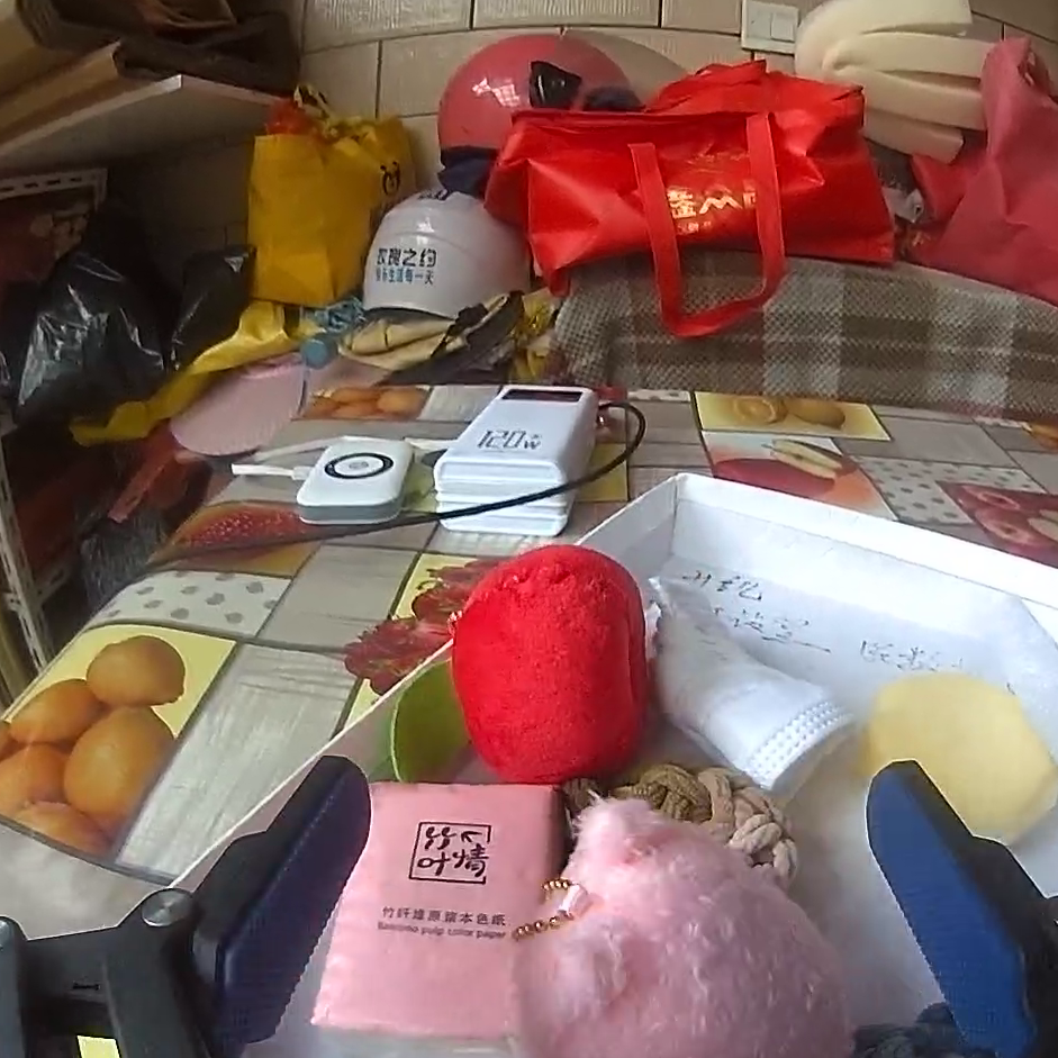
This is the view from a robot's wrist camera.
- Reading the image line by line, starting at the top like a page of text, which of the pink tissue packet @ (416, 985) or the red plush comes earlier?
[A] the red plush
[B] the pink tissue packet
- A
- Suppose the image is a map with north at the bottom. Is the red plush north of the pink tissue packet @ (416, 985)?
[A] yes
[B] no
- B
